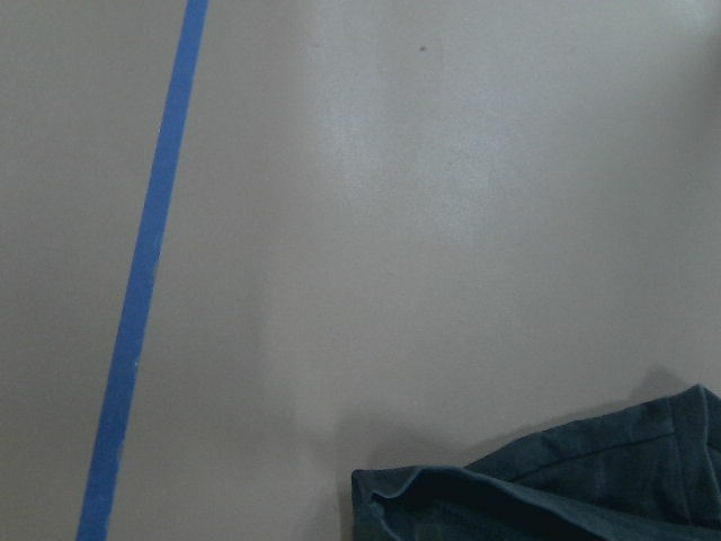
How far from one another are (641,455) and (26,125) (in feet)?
1.023

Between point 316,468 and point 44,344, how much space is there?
115 mm

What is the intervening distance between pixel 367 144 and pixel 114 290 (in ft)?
0.443

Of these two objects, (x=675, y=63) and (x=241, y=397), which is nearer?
(x=241, y=397)

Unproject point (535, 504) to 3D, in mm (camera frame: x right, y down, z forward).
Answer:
(72, 95, 215)

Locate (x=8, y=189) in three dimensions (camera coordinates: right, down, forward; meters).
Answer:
(-0.145, -0.034, 0.214)

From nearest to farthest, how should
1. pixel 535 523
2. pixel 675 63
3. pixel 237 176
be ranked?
pixel 535 523 → pixel 237 176 → pixel 675 63

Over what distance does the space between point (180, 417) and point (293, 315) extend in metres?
0.060

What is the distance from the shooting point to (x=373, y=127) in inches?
10.49

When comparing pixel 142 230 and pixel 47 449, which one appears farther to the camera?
pixel 142 230

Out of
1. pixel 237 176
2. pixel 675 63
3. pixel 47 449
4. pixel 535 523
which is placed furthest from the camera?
pixel 675 63

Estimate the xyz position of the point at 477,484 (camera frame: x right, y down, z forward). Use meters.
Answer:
(0.047, 0.085, 0.211)

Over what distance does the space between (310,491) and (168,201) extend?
0.445 feet

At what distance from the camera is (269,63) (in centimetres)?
26.4

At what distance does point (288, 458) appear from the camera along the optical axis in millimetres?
208

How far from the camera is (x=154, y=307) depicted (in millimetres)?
213

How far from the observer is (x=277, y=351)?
0.220m

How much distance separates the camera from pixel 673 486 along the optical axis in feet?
0.790

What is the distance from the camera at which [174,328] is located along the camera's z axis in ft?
0.697

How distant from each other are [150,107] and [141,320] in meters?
0.100

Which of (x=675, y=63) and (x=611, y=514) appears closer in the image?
(x=611, y=514)

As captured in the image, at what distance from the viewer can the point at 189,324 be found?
21.5 cm

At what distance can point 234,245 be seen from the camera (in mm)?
229
